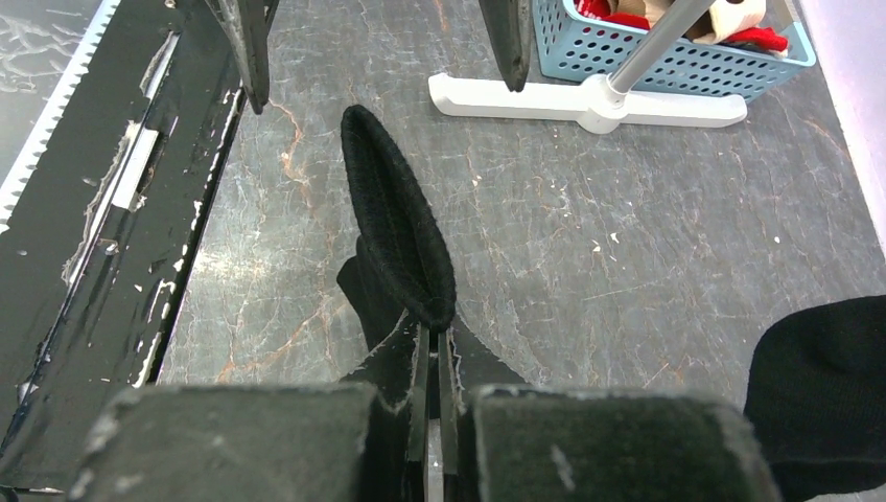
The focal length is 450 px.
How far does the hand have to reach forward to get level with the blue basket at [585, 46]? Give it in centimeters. roughly 35.4 centimeters
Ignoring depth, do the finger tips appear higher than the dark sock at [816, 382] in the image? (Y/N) Y
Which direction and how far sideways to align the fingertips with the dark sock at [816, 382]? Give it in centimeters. right by 15.0 centimeters
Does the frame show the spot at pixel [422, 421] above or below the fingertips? below
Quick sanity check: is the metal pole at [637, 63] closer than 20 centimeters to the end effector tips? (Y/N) N
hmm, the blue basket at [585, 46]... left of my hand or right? right
